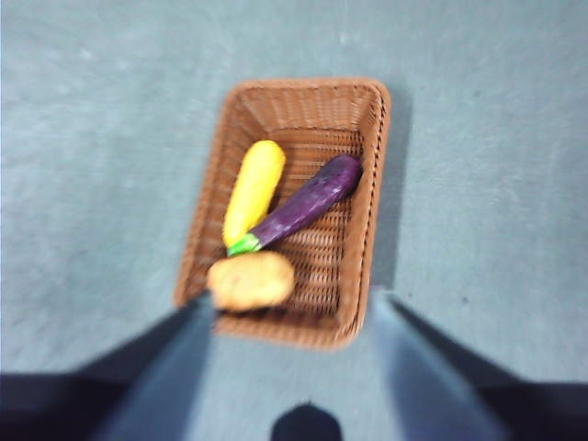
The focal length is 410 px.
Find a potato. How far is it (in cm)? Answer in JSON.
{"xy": [250, 280], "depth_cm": 40.0}
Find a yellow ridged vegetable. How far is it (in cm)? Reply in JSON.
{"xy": [262, 165], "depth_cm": 45.8}
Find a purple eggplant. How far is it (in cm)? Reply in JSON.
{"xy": [335, 179], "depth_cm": 43.8}
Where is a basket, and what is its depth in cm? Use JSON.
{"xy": [319, 118], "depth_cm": 50.0}
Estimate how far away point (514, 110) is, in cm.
47.7
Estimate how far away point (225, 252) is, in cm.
46.8
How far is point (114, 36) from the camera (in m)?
0.66
